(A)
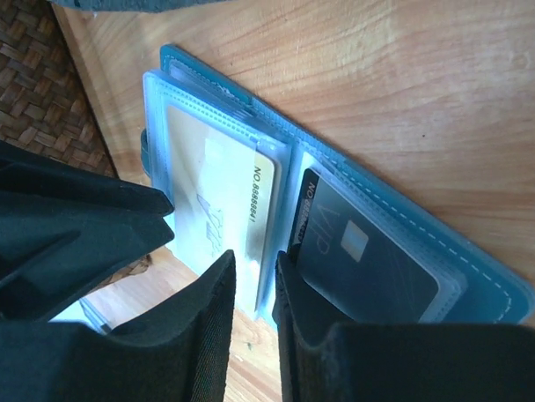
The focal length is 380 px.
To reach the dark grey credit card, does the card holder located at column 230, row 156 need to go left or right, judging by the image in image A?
Right.
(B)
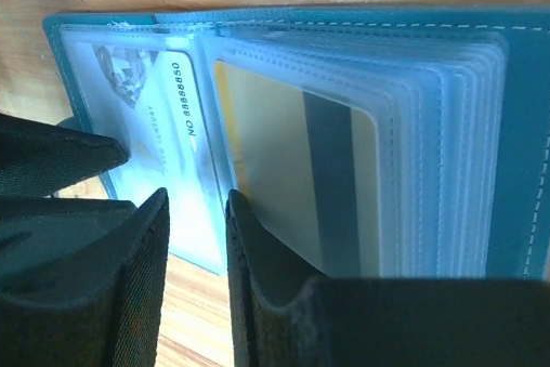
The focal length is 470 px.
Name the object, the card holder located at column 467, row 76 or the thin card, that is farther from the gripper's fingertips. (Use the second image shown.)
The card holder.
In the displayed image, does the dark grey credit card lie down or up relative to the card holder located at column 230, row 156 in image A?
Down.
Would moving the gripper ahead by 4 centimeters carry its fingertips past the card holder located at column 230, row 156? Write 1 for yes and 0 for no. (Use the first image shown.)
1
